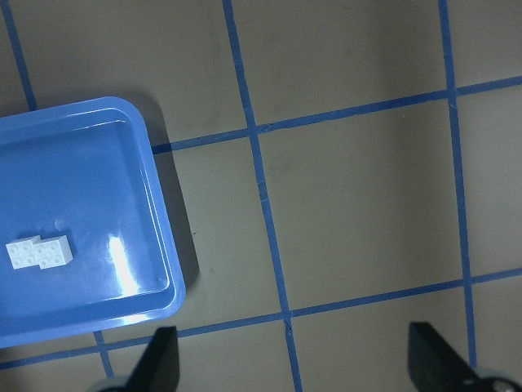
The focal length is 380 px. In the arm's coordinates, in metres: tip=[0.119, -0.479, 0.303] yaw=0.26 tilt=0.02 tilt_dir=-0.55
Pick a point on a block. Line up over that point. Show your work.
Block: pixel (20, 249)
Where the gripper would land: (269, 211)
Error right in the image ≈ -0.298 m
Error up in the image ≈ -0.036 m
Image right, in the arm's axes = (cos(yaw), sin(yaw)) = (cos(0.26), sin(0.26)) = (0.966, 0.257)
Image up, in the arm's axes = (-sin(yaw), cos(yaw)) = (-0.257, 0.966)
Move = error right × image right + error up × image up = -0.298 × (0.966, 0.257) + (-0.036) × (-0.257, 0.966) = (-0.279, -0.111) m
New position = tip + move = (0.119, -0.479) + (-0.279, -0.111) = (-0.160, -0.590) m
Length of the move = √((-0.279)² + (-0.111)²) = 0.300 m
Already lined up (within 0.02 m)? 0.300 ≥ 0.02, so no
